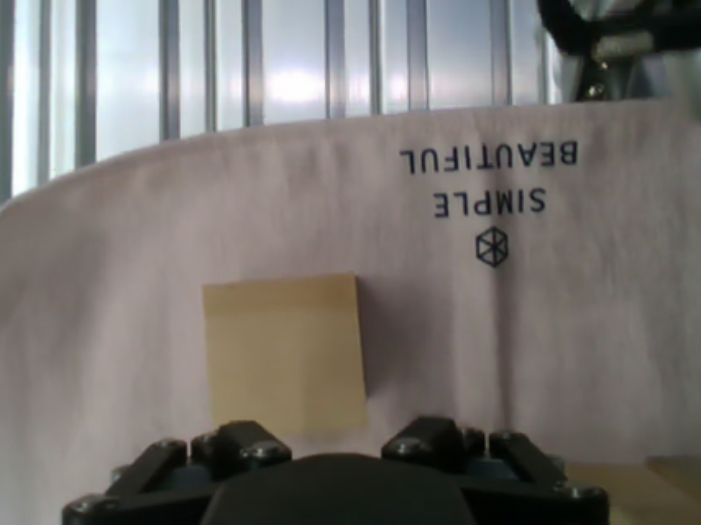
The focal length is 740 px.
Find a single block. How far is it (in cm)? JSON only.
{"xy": [284, 353], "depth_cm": 28.3}
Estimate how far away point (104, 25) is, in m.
0.35
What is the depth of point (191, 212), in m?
0.33
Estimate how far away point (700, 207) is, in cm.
31.9
